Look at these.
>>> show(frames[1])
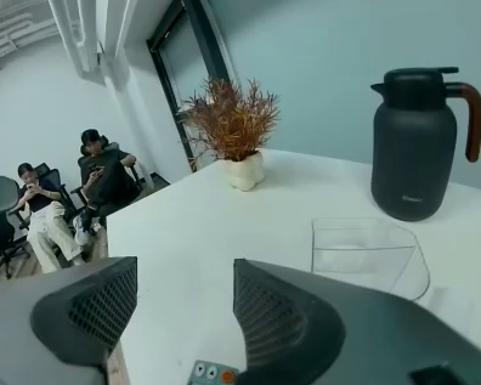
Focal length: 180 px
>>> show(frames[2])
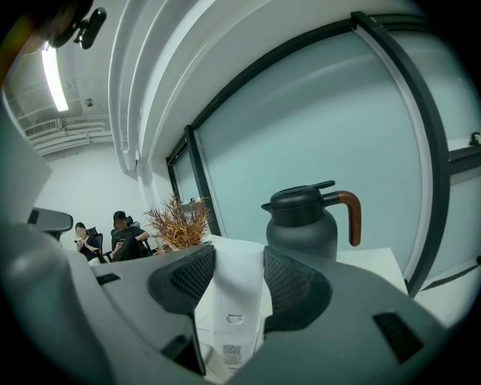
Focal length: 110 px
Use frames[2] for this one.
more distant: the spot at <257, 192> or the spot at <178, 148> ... the spot at <178, 148>
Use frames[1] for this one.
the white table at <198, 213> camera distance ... 43.2 cm
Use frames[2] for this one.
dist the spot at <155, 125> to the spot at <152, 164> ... 72.1 cm
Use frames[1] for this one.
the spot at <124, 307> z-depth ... 7.6 cm
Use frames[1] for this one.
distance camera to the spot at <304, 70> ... 74.8 cm
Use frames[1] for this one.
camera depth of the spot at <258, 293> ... 8.3 cm
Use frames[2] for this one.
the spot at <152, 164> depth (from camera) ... 157.5 cm
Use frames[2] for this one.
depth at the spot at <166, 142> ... 126.4 cm
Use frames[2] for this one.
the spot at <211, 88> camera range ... 68.1 cm
